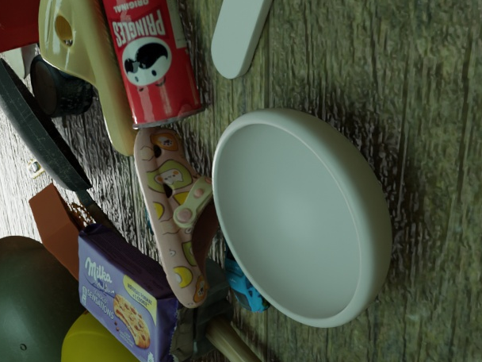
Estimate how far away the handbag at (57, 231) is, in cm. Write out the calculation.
Edge pixels: (52, 183), (77, 278)
Physical span across the view ≈ 13.3 cm
Span in pixels = √((77 - 52)² + (278 - 183)²) = 98 px
Focal length ≈ 730 px
Depth = focal length · physical span / span in pixels = 730 · 13.3 / 98 = 99.1 cm
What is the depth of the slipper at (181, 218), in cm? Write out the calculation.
Edge pixels: (151, 127), (200, 305)
Physical span across the view ≈ 18.5 cm
Span in pixels = √((200 - 151)² + (305 - 127)²) = 185 px
Depth = focal length · physical span / span in pixels = 730 · 18.5 / 185 = 73.0 cm
